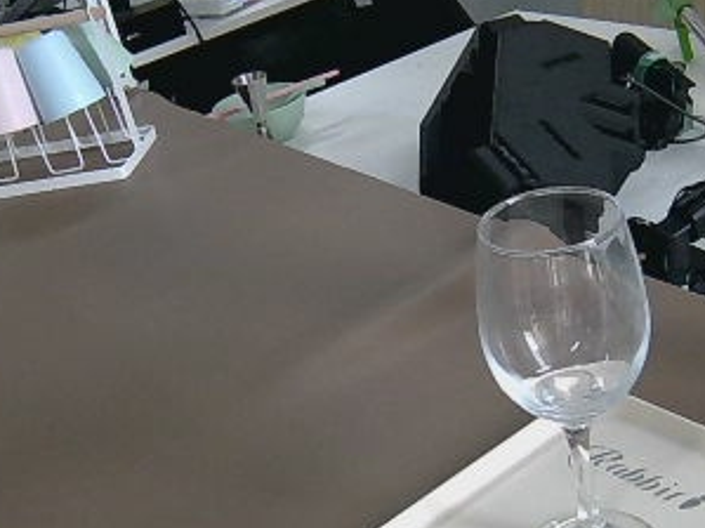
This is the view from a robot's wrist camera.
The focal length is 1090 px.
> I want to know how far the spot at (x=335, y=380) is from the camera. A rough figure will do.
77 centimeters
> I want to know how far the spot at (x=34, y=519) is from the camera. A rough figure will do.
70 centimeters
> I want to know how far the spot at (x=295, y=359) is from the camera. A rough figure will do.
81 centimeters
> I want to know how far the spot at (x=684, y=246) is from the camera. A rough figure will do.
86 centimeters
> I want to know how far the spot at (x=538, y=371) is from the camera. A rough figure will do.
47 centimeters
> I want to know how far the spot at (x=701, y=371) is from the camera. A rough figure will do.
68 centimeters
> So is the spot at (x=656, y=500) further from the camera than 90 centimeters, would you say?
No
